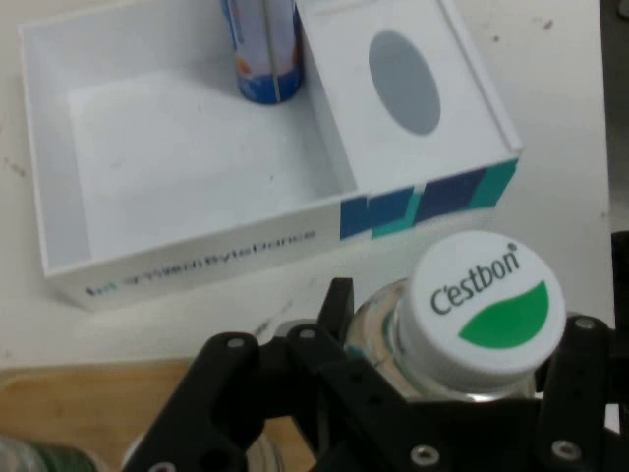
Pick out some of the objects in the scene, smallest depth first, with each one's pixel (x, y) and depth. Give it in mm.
1. wooden tray: [101, 410]; 388 mm
2. blue can: [264, 33]; 406 mm
3. white storage box: [153, 174]; 457 mm

